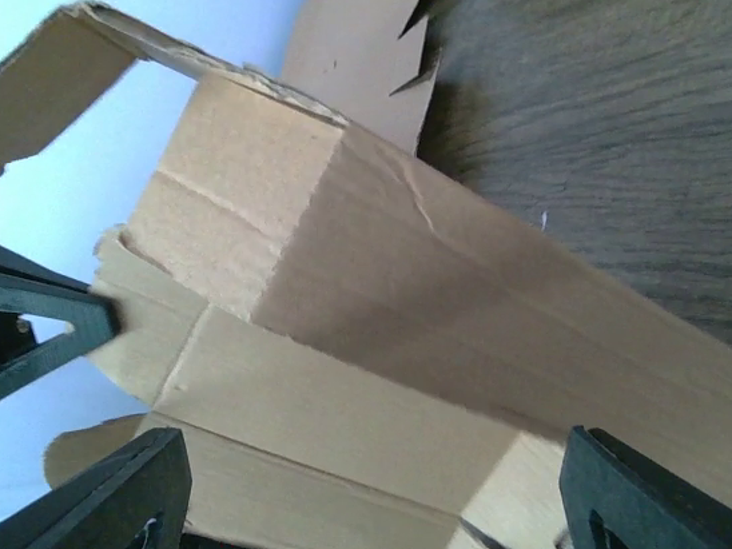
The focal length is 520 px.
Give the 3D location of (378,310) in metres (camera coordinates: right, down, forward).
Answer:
(0.003, 0.008, 0.122)

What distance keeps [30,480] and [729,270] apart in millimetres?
791

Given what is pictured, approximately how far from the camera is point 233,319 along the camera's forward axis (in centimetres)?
21.7

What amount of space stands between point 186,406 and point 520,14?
0.344 meters

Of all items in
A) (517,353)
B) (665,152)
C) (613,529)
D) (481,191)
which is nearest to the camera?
(613,529)

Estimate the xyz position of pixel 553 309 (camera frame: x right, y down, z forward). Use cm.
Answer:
(4.9, 0.9, 13.4)

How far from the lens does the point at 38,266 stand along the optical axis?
217 mm

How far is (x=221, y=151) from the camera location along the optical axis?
136 millimetres

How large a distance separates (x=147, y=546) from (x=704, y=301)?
0.232 meters

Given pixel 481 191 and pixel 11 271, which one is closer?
pixel 11 271

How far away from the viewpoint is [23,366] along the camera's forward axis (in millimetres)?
204

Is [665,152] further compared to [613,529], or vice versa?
[665,152]

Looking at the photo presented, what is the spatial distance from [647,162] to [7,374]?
0.306 m

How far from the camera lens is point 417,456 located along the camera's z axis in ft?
0.837

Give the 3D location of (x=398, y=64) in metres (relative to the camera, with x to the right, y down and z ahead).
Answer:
(0.031, -0.200, 0.493)

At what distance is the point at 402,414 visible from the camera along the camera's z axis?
0.805 feet

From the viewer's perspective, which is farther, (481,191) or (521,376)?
(481,191)

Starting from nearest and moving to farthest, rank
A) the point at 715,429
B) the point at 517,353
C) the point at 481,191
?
1. the point at 517,353
2. the point at 715,429
3. the point at 481,191

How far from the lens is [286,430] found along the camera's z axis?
0.777 feet

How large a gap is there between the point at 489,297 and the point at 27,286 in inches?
6.92

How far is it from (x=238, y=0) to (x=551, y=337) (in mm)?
795

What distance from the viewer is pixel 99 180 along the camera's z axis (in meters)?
0.692

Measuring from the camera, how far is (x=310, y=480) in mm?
247
